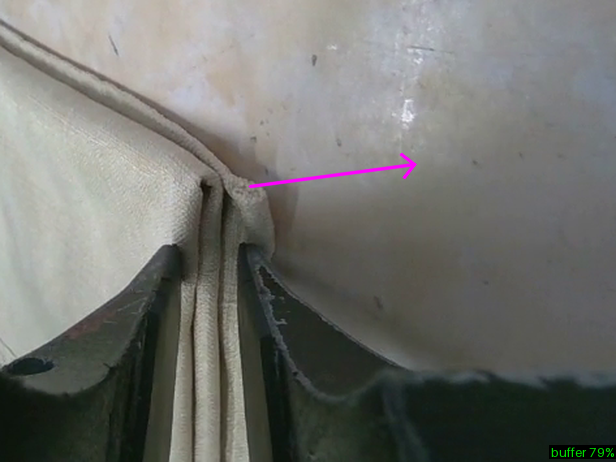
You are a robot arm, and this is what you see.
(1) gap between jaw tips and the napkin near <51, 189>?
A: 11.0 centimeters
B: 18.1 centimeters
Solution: A
